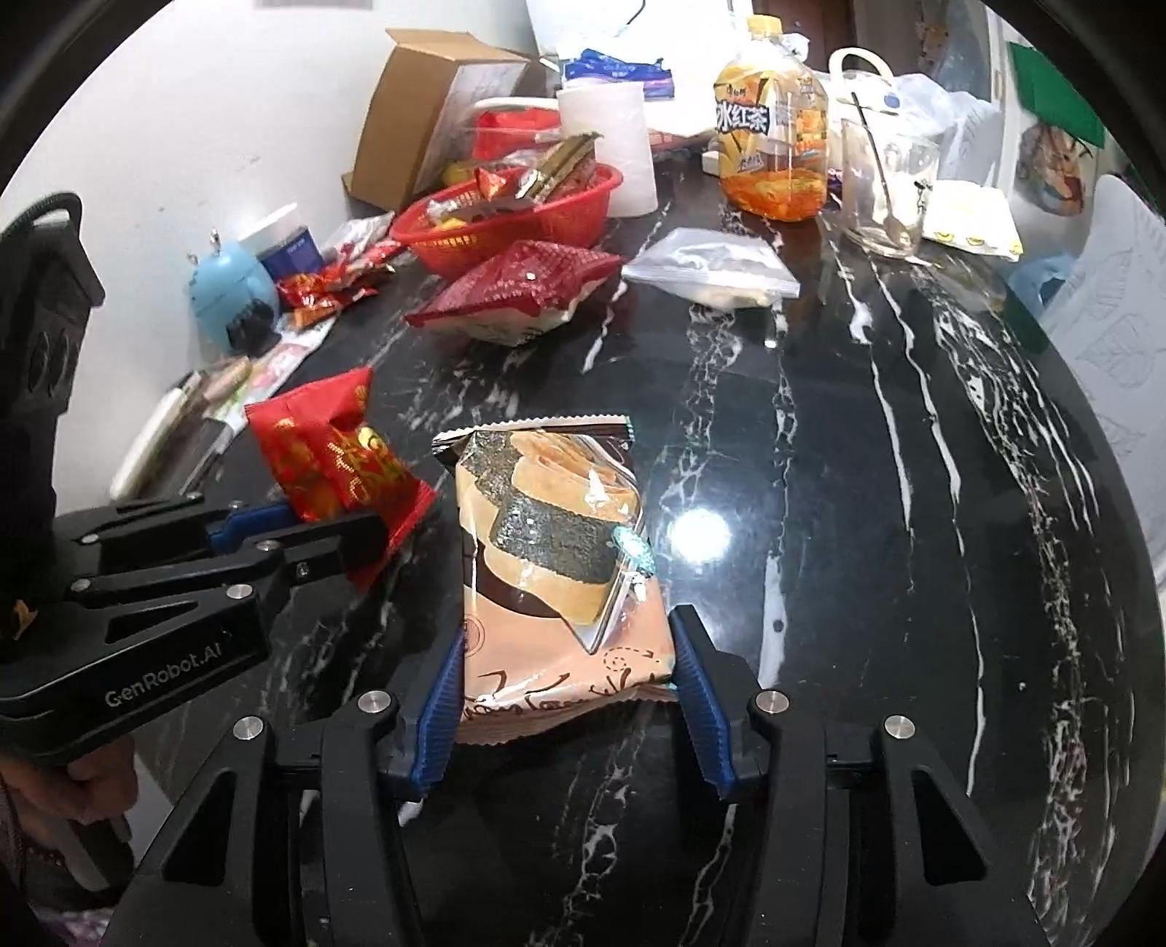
<question>After swapping the red snack packet seen at (329, 462) with the paper towel roll, is the red snack packet seen at (329, 462) on the right or left side of the paper towel roll, as seen by the camera?</question>
<answer>Right</answer>
<question>Pulling a string tight with the red snack packet seen at (329, 462) as the anchor and the tan seaweed-roll snack packet seen at (565, 606) as the far end, which way does it stretch in the image, right or left?</question>
<answer>Right</answer>
<question>A curtain is lowered over the photo from its top edge. Which of the red snack packet seen at (329, 462) or the paper towel roll gets covered first?</question>
<answer>The paper towel roll</answer>
